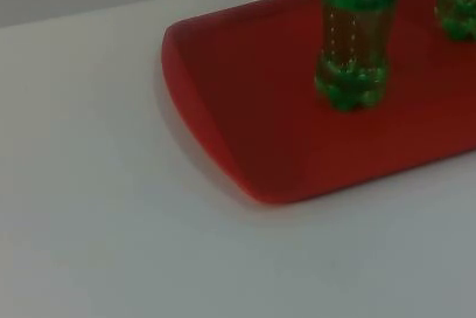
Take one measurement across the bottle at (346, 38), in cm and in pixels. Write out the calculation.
Real size ≈ 5.0 cm
Opposite edges: (323, 37), (387, 41)
Size in pixels = √((387 - 323)² + (41 - 37)²) = 64 px
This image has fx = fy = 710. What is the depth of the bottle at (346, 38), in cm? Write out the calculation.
Depth = focal length × real size / size in pixels = 710 × 5.0 / 64 = 55.5 cm
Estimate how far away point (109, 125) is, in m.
0.612
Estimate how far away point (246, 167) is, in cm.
55.6
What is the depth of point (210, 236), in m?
0.528
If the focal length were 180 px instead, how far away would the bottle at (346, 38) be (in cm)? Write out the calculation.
Depth = focal length × real size / size in pixels = 180 × 5.0 / 64 = 14.1 cm
